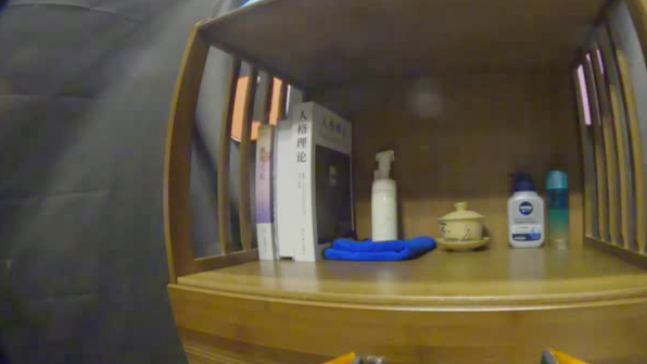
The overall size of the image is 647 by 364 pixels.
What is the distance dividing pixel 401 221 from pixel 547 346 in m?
0.442

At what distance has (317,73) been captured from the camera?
2.114ft

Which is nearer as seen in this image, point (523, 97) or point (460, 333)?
point (460, 333)

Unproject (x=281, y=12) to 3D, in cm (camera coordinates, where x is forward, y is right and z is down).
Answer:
(41.6, -8.0, -25.6)

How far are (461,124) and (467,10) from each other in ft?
0.884

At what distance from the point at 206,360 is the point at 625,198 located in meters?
0.540

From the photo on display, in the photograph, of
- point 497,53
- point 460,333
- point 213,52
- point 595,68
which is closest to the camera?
point 460,333

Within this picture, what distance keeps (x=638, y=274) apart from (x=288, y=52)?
0.593m

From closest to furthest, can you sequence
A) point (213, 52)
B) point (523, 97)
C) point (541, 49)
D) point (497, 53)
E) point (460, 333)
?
1. point (460, 333)
2. point (541, 49)
3. point (497, 53)
4. point (523, 97)
5. point (213, 52)

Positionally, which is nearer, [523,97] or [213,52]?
[523,97]

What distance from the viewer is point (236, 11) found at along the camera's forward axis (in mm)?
414

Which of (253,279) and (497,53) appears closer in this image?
(253,279)

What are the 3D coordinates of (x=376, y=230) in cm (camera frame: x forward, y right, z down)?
(59.5, 9.0, 9.6)

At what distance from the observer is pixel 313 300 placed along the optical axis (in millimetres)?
298

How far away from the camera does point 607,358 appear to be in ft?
0.534

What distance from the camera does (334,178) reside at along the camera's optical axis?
605 mm

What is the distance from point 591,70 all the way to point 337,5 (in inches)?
14.93

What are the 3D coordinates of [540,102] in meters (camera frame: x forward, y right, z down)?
(0.523, 0.368, -0.176)

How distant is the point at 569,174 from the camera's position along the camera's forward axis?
484 millimetres

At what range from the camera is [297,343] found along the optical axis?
290 mm

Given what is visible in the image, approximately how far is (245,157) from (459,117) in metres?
0.381

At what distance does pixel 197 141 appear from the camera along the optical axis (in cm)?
129.9

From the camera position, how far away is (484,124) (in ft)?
1.870
